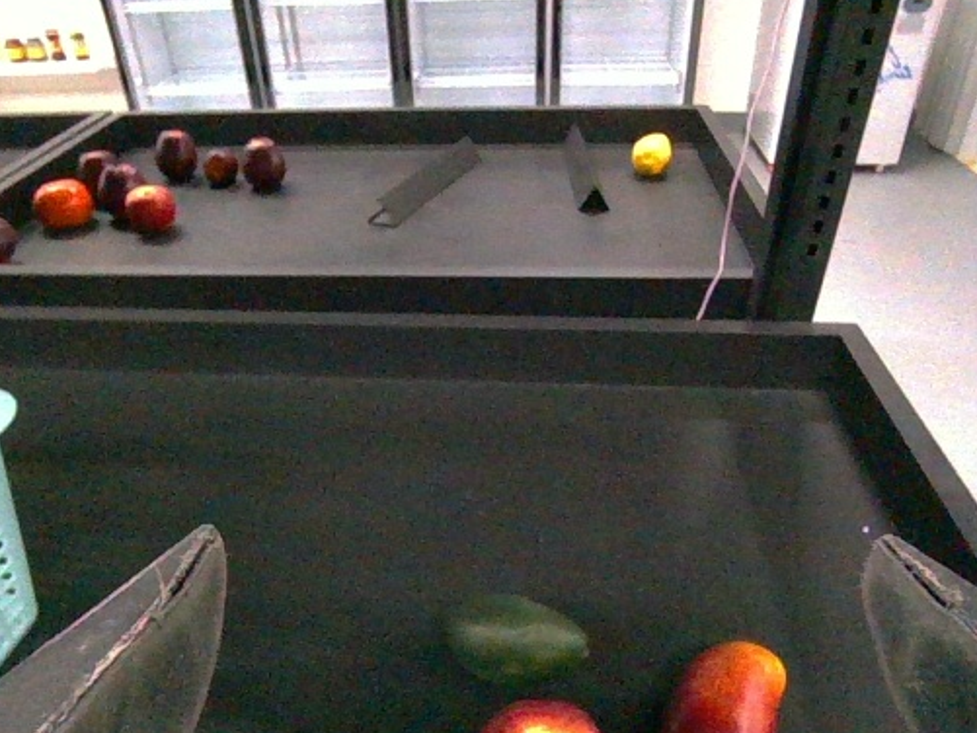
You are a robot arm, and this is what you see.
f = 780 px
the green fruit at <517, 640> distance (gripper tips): 17.5 inches
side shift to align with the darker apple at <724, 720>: Right: 5.4 inches
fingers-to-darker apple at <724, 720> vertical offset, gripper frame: Down: 13.2 inches
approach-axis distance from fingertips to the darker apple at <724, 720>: 8.8 inches
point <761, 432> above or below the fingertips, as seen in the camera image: Above
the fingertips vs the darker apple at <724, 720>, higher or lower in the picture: Higher
